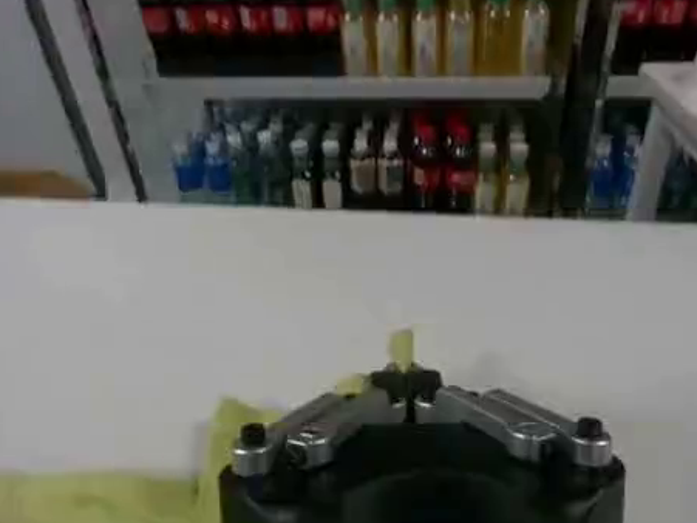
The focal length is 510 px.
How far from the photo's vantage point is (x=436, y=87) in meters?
1.046

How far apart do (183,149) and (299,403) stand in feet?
3.637

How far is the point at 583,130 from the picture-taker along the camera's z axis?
0.954 m

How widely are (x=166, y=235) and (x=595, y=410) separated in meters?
0.349

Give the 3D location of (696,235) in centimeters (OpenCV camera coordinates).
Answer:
(27.4, -2.0, 37.9)

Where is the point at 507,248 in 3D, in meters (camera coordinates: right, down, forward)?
(0.122, -0.010, 0.384)

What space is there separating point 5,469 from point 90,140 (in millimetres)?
1974

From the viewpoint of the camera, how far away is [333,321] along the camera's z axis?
1.079 feet

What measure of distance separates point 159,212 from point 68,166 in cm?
183.9

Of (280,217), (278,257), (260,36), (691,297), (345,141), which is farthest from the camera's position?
(345,141)

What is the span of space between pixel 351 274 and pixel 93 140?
6.298 ft

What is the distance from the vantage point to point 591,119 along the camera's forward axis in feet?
3.077

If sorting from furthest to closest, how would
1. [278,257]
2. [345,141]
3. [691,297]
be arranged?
[345,141] > [278,257] > [691,297]

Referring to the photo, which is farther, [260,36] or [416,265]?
[260,36]

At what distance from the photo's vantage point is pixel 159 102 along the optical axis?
1.214 meters

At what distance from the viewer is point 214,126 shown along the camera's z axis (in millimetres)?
1380

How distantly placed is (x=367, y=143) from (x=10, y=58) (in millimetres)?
1434

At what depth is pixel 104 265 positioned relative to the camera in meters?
0.409

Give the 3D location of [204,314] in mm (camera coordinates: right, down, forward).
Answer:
(-94, 35, 345)

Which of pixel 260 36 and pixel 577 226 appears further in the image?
pixel 260 36

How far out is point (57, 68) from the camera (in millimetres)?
1834

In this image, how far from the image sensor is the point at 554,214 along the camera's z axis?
1103 mm

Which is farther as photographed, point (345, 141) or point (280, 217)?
point (345, 141)
